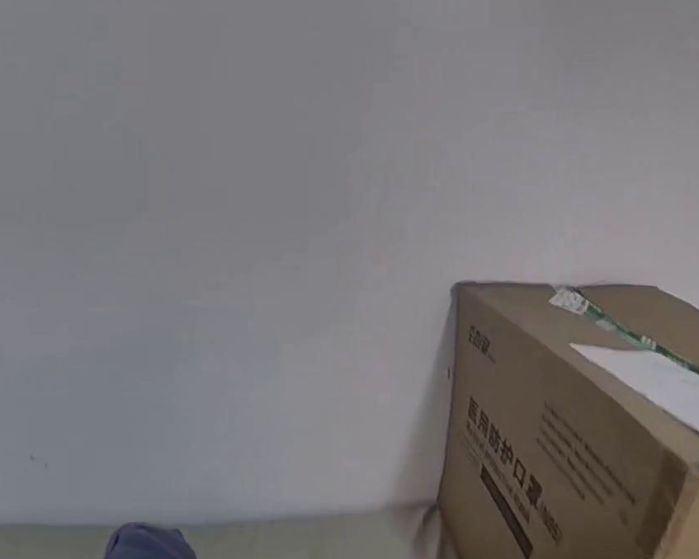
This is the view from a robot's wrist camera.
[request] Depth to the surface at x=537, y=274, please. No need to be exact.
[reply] Approximately 97 cm.
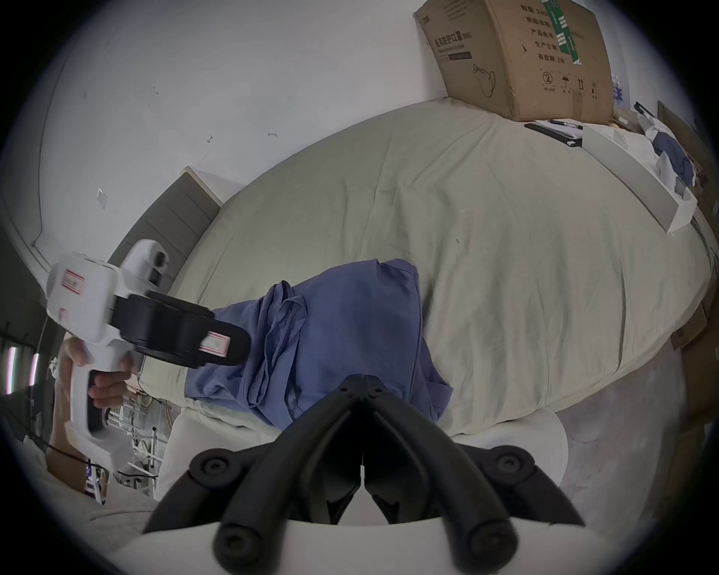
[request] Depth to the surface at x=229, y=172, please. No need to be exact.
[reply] Approximately 104 cm.
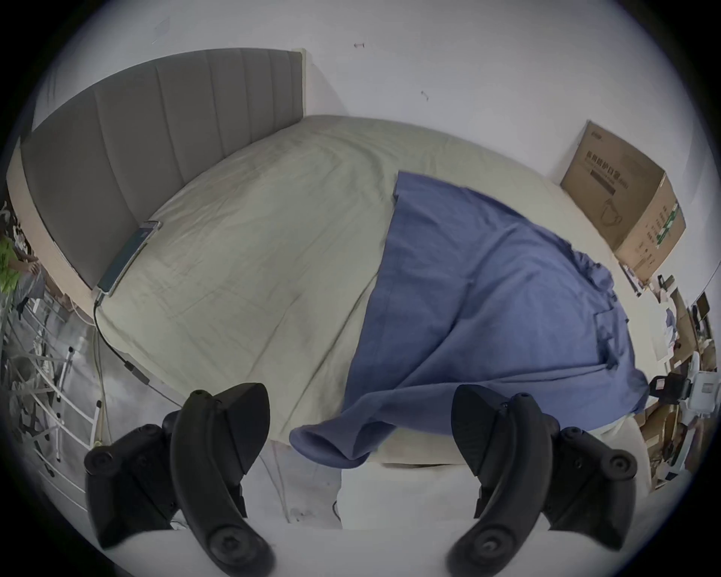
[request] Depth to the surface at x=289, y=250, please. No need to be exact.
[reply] Approximately 25 cm.
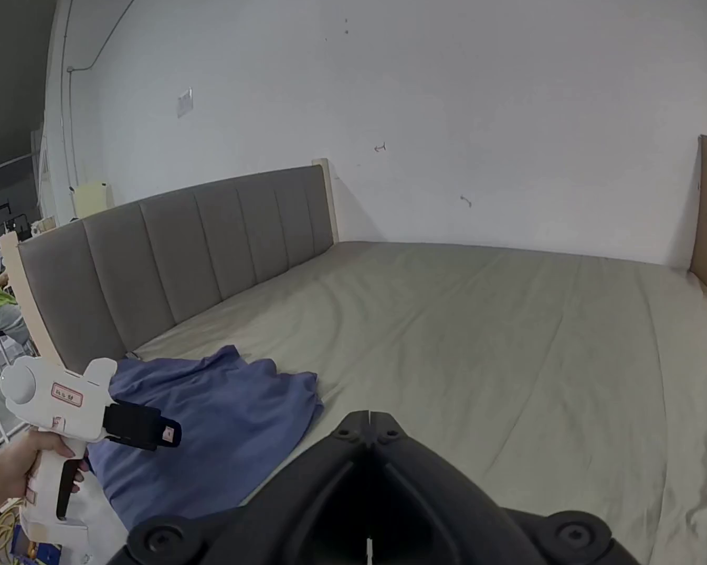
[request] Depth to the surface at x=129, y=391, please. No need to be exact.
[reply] Approximately 43 cm.
